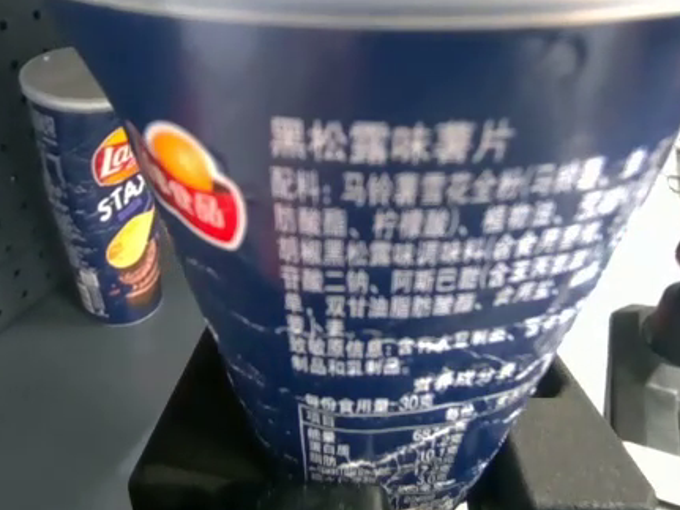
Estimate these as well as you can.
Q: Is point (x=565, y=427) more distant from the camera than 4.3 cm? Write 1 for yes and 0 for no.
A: 1
